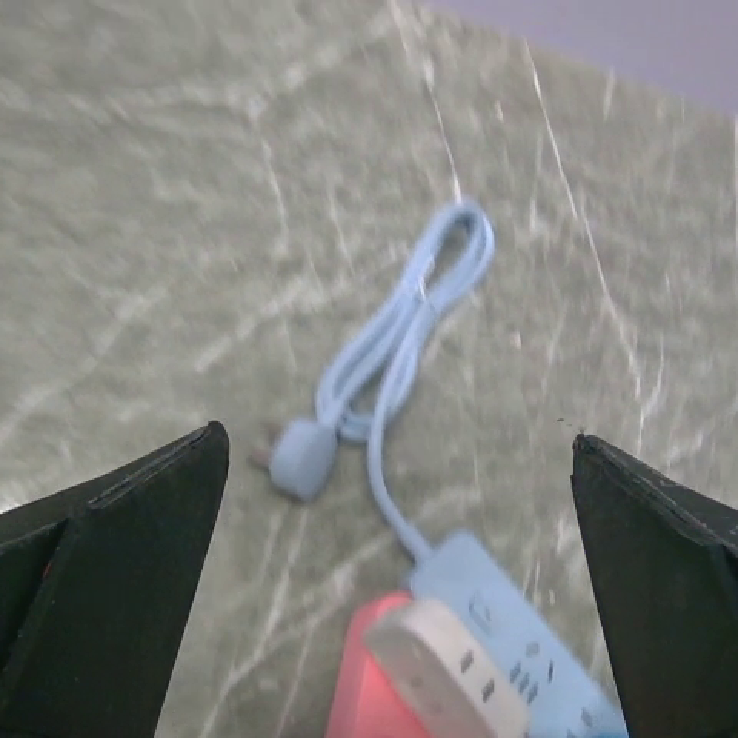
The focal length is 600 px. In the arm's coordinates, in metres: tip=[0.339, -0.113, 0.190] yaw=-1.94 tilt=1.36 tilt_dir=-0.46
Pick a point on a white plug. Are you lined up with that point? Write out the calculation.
White plug: pixel (435, 664)
Going straight down, the gripper lands at: (275, 551)
Error right in the picture ≈ 0.049 m
Error up in the picture ≈ -0.050 m
Picture right, in the arm's axes = (cos(yaw), sin(yaw)) = (cos(-1.94), sin(-1.94)) = (-0.361, -0.933)
Picture up, in the arm's axes = (-sin(yaw), cos(yaw)) = (0.933, -0.361)
Move = error right × picture right + error up × picture up = 0.049 × (-0.361, -0.933) + (-0.050) × (0.933, -0.361) = (-0.064, -0.028) m
New position = tip + move = (0.339, -0.113) + (-0.064, -0.028) = (0.275, -0.141) m
Distance to move = √((-0.064)² + (-0.028)²) = 0.070 m
Lined up (within 0.02 m)? 0.070 ≥ 0.02, so no
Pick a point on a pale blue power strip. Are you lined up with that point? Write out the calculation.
Pale blue power strip: pixel (457, 572)
Going straight down, the gripper lands at: (275, 551)
Error right in the picture ≈ 0.085 m
Error up in the picture ≈ -0.008 m
Picture right, in the arm's axes = (cos(yaw), sin(yaw)) = (cos(-1.94), sin(-1.94)) = (-0.361, -0.933)
Picture up, in the arm's axes = (-sin(yaw), cos(yaw)) = (0.933, -0.361)
Move = error right × picture right + error up × picture up = 0.085 × (-0.361, -0.933) + (-0.008) × (0.933, -0.361) = (-0.038, -0.076) m
New position = tip + move = (0.339, -0.113) + (-0.038, -0.076) = (0.301, -0.189) m
Distance to move = √((-0.038)² + (-0.076)²) = 0.085 m
Lined up (within 0.02 m)? 0.085 ≥ 0.02, so no
